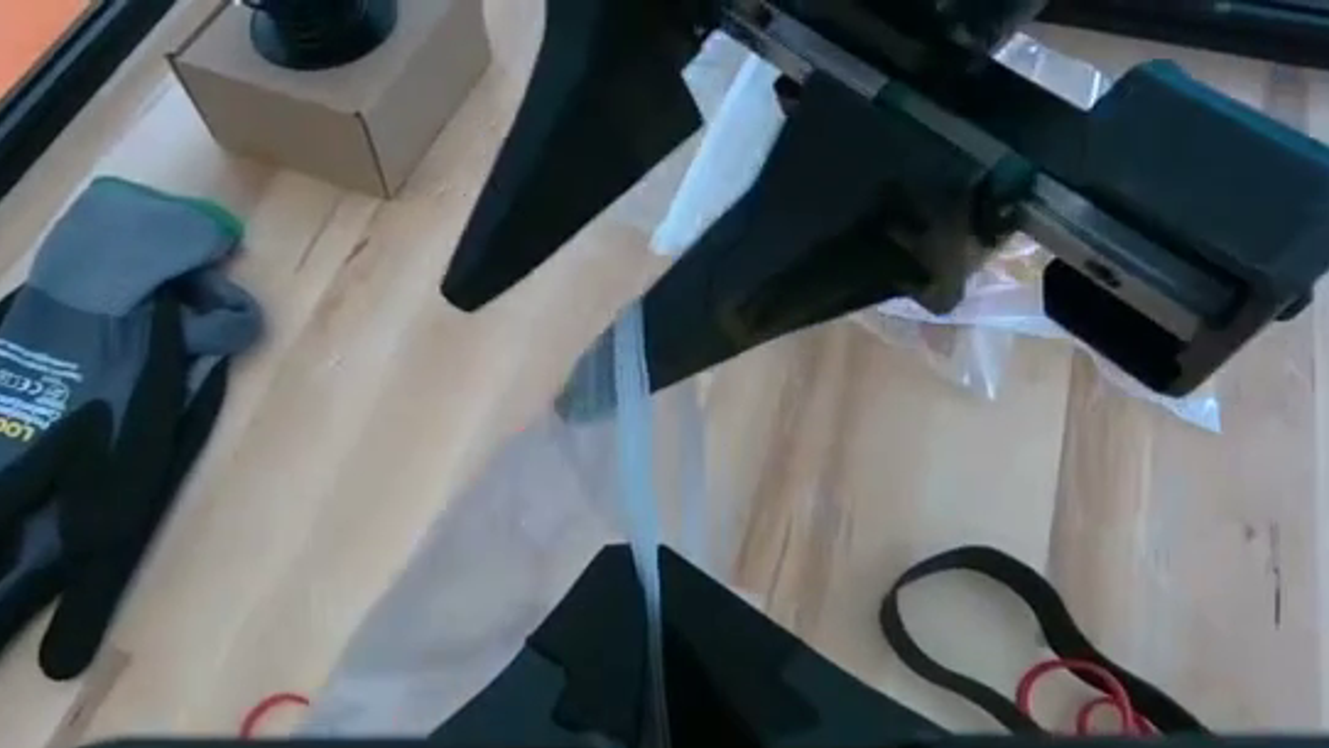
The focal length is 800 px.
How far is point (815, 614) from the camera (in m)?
0.28
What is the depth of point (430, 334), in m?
0.34
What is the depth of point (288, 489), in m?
0.31
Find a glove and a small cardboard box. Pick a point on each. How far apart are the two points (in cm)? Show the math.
Glove: at (33, 440), depth ≈ 31.4 cm
Small cardboard box: at (344, 123), depth ≈ 34.3 cm
Difference in the image plane ≈ 18.0 cm
Depth difference = 34.3 - 31.4 = 2.9 cm
Total distance = √(difference in the image plane² + depth difference²) = √(18.0² + 2.9²) = 18.2 cm
